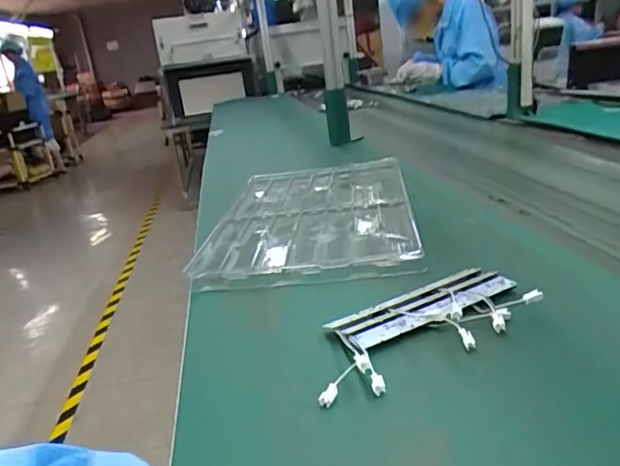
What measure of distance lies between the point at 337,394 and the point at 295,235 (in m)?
0.392

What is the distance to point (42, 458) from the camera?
0.915ft

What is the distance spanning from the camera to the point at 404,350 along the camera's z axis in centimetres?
49.4

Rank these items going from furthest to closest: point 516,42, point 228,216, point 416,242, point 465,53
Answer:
1. point 465,53
2. point 516,42
3. point 228,216
4. point 416,242

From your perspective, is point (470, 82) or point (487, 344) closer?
point (487, 344)

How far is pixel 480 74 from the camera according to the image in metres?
2.281

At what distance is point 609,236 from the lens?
68.5 cm

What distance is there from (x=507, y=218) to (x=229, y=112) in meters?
1.914

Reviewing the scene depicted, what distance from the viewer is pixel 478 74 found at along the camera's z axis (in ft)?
7.437

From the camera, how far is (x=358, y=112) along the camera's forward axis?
207.6 cm

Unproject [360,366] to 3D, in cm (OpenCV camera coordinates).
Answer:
(4.3, 11.3, 44.8)

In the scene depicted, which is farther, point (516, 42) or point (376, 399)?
point (516, 42)

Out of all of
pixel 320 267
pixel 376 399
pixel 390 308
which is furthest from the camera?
pixel 320 267

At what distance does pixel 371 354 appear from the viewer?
19.17 inches

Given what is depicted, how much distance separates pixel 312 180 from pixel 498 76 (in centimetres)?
158.4

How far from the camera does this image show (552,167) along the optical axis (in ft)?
3.531

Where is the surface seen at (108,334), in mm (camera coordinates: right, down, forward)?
(-780, 393, 2044)

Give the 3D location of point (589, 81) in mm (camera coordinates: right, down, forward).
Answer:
(860, -466, 1625)

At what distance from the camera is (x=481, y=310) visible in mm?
527

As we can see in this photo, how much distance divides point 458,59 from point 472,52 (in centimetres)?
6.3

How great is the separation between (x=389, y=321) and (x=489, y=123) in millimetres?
1084

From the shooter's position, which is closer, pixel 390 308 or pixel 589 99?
pixel 390 308

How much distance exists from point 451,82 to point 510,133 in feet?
3.320
